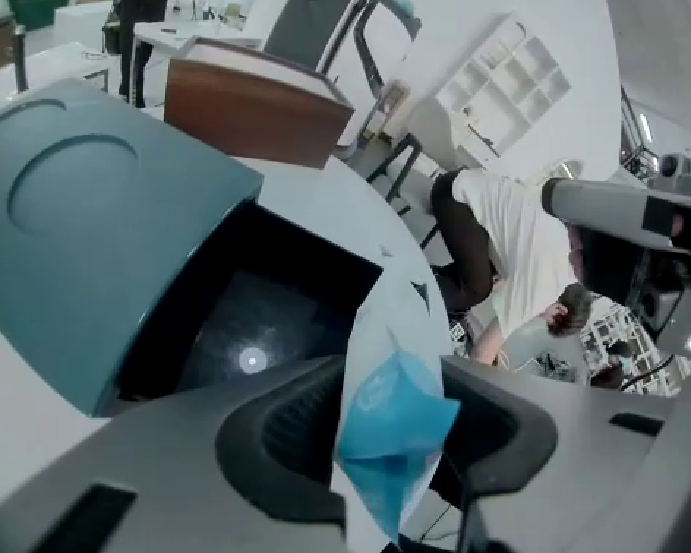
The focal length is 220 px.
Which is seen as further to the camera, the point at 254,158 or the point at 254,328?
the point at 254,158

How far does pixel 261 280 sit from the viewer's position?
0.641ft

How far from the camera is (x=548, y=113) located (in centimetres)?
147.0

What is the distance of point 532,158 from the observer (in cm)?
194.3

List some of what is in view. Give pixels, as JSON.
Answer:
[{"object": "packet", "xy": [390, 413]}]

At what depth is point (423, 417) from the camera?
6.8cm

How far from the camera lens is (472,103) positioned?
5.627 feet

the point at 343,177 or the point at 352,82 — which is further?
the point at 352,82

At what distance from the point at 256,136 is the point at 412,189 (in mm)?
920

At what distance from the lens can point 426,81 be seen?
1.74 m

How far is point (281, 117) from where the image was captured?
21.5 cm

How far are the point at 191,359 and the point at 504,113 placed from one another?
3085 mm

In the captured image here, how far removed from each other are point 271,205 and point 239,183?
104 millimetres

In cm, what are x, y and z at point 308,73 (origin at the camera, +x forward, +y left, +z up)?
(26.0, 7.0, 30.2)

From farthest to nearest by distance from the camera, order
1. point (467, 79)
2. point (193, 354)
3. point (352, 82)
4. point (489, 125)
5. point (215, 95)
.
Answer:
1. point (489, 125)
2. point (467, 79)
3. point (352, 82)
4. point (215, 95)
5. point (193, 354)

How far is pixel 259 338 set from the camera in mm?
172

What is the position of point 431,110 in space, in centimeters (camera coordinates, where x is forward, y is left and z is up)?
(90.7, -42.0, 86.8)

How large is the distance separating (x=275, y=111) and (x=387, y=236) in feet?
0.68
